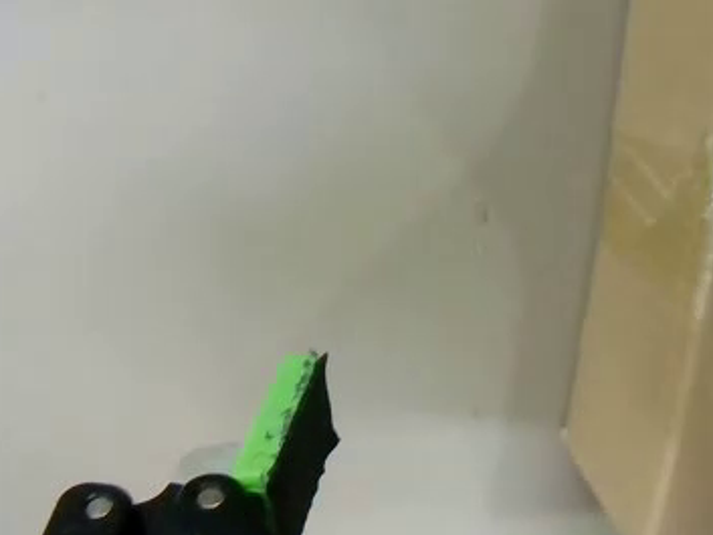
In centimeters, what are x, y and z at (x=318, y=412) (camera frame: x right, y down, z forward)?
(-0.8, 2.8, 14.3)

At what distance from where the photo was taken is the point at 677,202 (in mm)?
224

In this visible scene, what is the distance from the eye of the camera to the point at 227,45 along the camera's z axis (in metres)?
0.28

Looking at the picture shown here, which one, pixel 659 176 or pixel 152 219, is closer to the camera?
pixel 659 176

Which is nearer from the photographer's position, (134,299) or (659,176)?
(659,176)

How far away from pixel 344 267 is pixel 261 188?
47 mm

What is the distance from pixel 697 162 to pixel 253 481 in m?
0.17

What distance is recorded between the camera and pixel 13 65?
284 millimetres

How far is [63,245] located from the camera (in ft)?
0.99

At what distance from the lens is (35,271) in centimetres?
30.4

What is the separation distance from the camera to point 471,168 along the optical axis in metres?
0.30

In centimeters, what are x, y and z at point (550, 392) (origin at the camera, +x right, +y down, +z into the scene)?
(8.6, 5.8, 32.1)

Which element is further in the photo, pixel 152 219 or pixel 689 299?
pixel 152 219

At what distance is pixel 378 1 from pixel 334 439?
7.58 inches

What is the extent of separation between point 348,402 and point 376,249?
0.230 feet

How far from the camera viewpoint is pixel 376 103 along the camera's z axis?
28.9 centimetres

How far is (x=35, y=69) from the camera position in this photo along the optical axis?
0.932 feet

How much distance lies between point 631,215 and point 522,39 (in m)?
0.09

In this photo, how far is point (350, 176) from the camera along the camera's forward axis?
0.30m

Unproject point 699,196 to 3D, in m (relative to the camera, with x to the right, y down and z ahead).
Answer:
(0.105, -0.021, 0.207)
